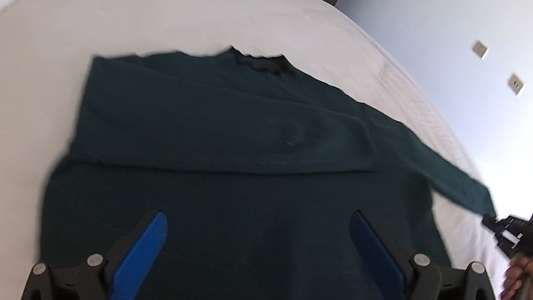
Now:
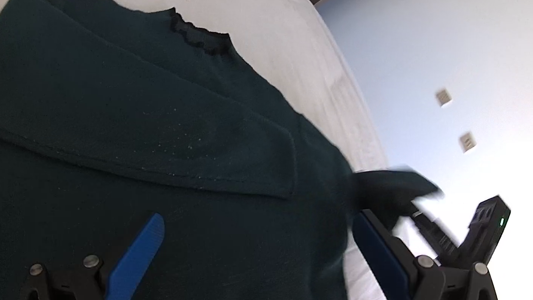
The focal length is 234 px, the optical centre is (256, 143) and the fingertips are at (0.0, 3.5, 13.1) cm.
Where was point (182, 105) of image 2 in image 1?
[273, 115]
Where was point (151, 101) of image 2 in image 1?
[249, 116]
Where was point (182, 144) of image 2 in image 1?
[283, 143]
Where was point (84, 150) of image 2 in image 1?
[211, 159]
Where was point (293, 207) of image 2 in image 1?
[379, 175]
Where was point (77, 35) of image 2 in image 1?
[170, 82]
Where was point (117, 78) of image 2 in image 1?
[218, 105]
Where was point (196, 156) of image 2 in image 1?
[297, 149]
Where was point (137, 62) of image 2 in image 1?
[228, 91]
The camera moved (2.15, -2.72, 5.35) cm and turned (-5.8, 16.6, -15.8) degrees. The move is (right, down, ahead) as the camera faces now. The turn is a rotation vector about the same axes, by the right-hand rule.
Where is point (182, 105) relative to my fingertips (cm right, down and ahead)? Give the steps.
Same point in image 1: (273, 115)
Lens distortion: too large to triangulate
Depth by eye ≈ 19.0 cm
Right of the camera ≈ -6.3 cm
Down from the camera ≈ -3.3 cm
Offset = (right, down, depth) - fingertips = (-6.3, -3.3, 19.0) - (0.0, 3.5, 13.1) = (-6.3, -6.8, 5.9) cm
If I closed now, would that point be between the fingertips? no
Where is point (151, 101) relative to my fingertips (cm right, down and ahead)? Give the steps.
Same point in image 1: (249, 116)
Lens distortion: too large to triangulate
Depth by eye ≈ 16.9 cm
Right of the camera ≈ -8.3 cm
Down from the camera ≈ -3.3 cm
Offset = (right, down, depth) - fingertips = (-8.3, -3.3, 16.9) - (0.0, 3.5, 13.1) = (-8.3, -6.8, 3.8) cm
If I closed now, would that point be between the fingertips? no
